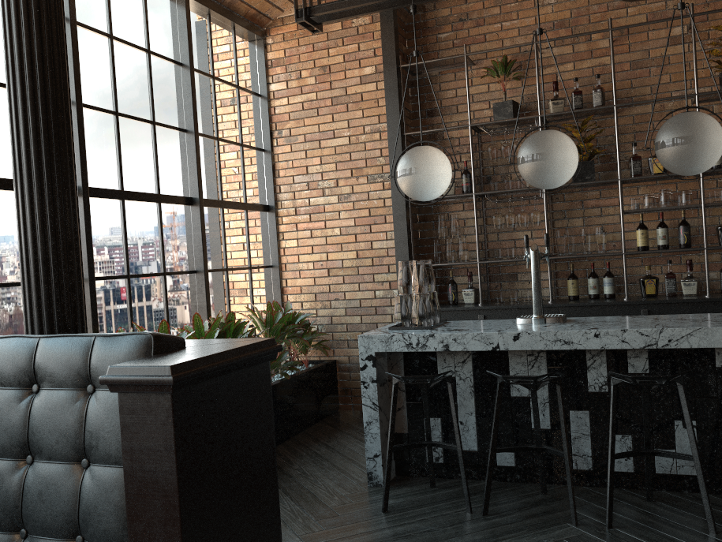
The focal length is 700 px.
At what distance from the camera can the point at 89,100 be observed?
435 cm

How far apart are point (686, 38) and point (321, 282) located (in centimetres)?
358

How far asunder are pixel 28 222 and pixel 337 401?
4.28m

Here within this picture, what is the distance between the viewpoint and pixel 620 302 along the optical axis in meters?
5.32

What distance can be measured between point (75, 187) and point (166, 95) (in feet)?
9.63

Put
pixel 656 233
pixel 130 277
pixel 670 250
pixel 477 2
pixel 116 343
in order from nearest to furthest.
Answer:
pixel 116 343 → pixel 130 277 → pixel 670 250 → pixel 656 233 → pixel 477 2

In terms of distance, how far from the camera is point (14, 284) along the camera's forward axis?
3723mm

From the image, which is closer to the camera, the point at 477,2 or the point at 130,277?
the point at 130,277

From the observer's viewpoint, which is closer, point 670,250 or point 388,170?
point 670,250

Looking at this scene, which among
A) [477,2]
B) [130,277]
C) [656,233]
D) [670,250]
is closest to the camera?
[130,277]

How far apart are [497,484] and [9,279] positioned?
2941 mm

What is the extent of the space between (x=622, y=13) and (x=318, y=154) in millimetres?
2768

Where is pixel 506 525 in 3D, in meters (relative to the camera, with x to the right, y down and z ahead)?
(0.71, 1.24, 3.43)

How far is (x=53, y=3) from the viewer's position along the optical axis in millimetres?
2330

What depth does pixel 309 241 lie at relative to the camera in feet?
20.8

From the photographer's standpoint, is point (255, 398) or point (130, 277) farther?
point (130, 277)

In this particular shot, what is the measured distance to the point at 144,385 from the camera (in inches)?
56.9

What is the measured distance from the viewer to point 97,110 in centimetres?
440

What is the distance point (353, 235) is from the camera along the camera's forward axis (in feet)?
20.3

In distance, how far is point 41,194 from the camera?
2290 millimetres

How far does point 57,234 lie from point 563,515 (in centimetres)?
271

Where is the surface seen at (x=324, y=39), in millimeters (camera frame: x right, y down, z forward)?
(-324, -2055, 6216)

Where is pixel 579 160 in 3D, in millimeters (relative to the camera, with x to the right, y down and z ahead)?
(1728, -874, 5580)
